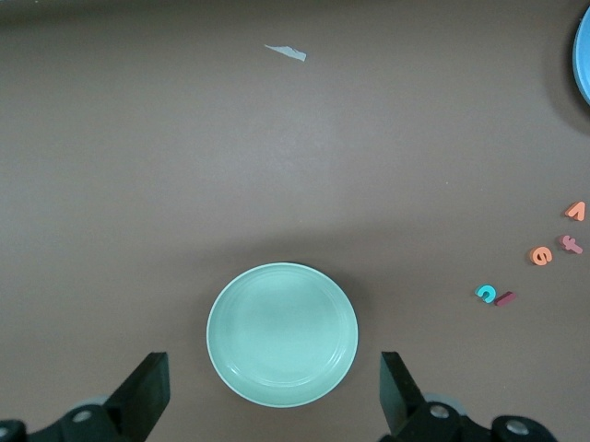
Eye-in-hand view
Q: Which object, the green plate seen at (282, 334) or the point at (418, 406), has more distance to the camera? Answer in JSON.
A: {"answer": "green plate seen at (282, 334)"}
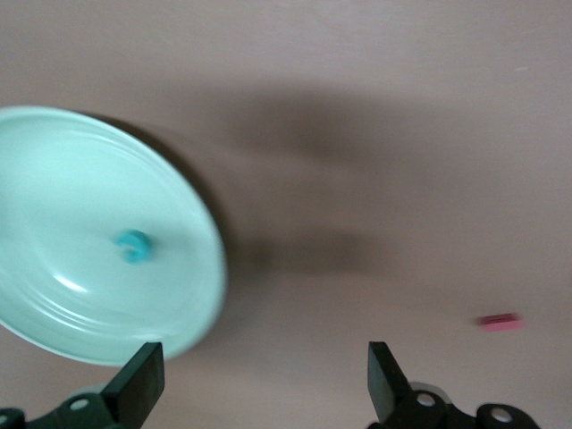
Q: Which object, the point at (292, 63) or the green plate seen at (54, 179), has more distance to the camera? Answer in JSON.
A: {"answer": "green plate seen at (54, 179)"}
